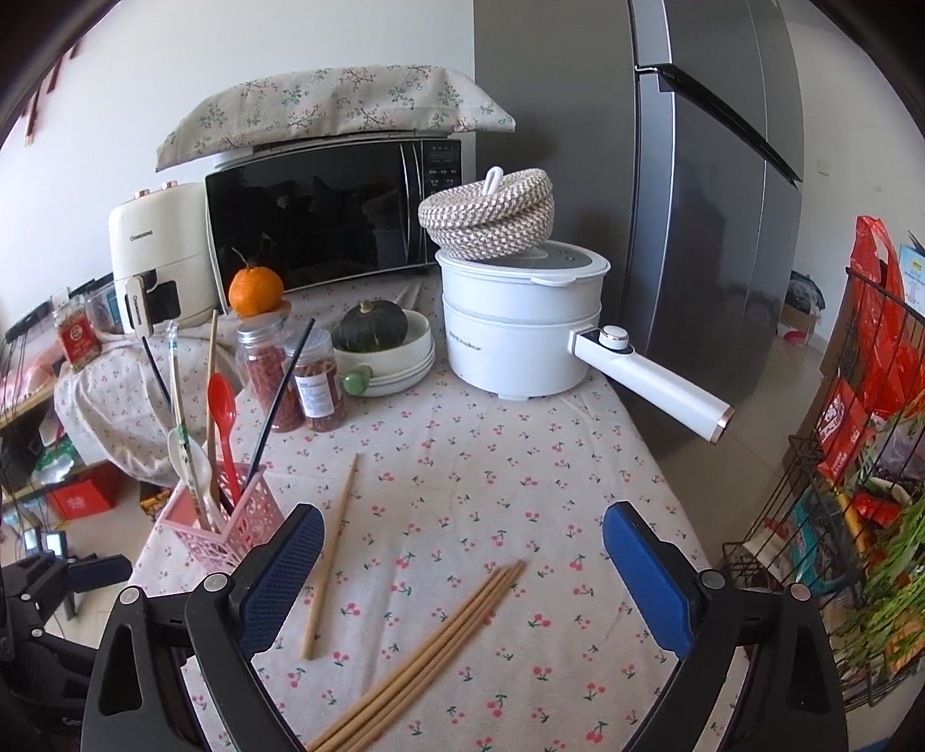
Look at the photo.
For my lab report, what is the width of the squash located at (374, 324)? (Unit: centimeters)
10.4 cm
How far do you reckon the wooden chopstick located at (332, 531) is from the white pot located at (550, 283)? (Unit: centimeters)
32.9 cm
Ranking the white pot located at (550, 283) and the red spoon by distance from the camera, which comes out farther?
the white pot
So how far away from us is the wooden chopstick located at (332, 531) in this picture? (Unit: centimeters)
30.6 cm
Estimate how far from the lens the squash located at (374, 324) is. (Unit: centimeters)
45.5 cm
